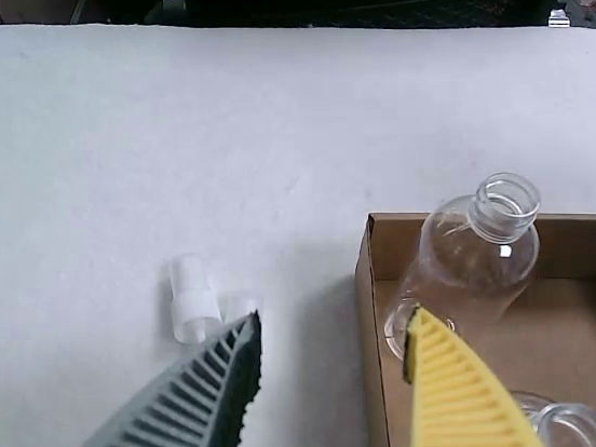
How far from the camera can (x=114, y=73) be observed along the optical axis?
340 millimetres

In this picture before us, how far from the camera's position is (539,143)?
1.108 ft

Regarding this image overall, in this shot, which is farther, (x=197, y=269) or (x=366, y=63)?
(x=366, y=63)

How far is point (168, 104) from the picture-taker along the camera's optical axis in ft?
1.079

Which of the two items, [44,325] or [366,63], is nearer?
[44,325]

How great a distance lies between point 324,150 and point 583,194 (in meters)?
0.167

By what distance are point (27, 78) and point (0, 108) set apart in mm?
30

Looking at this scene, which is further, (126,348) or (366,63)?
(366,63)

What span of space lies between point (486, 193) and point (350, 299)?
11.6 centimetres

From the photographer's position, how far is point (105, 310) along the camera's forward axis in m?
0.257

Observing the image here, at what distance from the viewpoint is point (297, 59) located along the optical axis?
360 mm

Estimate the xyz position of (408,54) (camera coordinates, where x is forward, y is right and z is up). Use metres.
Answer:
(0.372, 0.083, 0.126)

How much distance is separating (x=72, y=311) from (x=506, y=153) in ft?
0.929

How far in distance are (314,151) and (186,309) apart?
5.27 inches

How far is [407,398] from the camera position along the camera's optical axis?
0.236 meters

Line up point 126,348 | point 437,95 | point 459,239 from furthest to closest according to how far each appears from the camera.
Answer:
point 437,95 > point 126,348 > point 459,239

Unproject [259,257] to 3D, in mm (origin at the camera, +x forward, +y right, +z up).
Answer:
(277, -22, -19)

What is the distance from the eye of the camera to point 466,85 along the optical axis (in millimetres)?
360

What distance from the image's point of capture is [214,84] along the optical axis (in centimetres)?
34.1

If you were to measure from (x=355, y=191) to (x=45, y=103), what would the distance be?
0.693 ft

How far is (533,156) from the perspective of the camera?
332mm

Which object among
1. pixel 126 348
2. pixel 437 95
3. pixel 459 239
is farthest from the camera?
pixel 437 95

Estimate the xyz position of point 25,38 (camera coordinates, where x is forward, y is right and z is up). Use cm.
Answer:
(36.1, -20.2, 13.7)
